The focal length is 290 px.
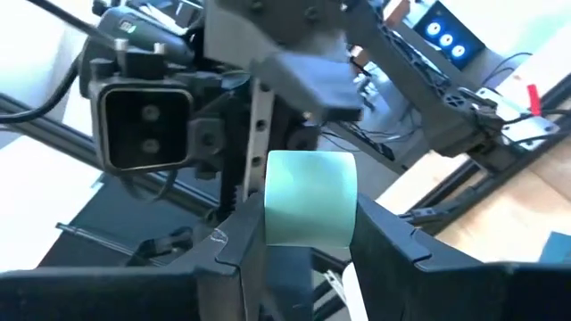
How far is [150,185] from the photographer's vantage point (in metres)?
0.482

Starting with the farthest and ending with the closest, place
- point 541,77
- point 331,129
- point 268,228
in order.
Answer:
1. point 331,129
2. point 541,77
3. point 268,228

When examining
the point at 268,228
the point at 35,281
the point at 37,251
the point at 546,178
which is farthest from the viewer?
the point at 37,251

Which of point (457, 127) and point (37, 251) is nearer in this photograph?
point (457, 127)

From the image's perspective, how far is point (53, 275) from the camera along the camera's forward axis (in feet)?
0.111

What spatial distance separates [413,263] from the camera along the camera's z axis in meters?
0.061

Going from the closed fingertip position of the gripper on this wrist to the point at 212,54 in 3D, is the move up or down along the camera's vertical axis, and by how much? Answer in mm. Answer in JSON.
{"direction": "up", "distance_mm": 65}

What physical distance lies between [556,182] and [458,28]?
1729 millimetres

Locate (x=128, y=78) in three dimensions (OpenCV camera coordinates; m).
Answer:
(-0.077, -0.040, 0.143)

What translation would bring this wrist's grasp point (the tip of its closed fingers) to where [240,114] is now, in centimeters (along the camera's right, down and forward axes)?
(-3.3, -4.2, 4.5)

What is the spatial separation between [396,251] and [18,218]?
3.551 metres

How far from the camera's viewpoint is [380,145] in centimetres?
170.8

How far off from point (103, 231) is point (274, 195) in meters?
2.475

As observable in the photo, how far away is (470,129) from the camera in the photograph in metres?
0.426

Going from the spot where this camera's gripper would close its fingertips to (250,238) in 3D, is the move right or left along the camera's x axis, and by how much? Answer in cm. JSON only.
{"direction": "left", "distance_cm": 1.9}

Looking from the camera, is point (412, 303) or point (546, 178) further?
point (546, 178)

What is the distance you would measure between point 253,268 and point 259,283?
1.3cm

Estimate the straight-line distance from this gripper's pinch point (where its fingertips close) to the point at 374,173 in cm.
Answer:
220.8

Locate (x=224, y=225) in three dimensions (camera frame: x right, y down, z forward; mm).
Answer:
(-16, 18, 78)

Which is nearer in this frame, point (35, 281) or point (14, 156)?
point (35, 281)

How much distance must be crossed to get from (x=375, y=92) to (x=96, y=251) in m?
2.569

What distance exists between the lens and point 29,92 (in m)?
3.228

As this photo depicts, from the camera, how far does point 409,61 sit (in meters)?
0.427

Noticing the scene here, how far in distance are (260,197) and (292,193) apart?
0.013m

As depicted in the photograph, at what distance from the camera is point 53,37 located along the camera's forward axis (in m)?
3.131

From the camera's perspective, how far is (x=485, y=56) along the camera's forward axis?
1.775 m

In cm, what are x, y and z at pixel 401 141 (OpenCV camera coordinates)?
(70.6, -10.2, 173.6)
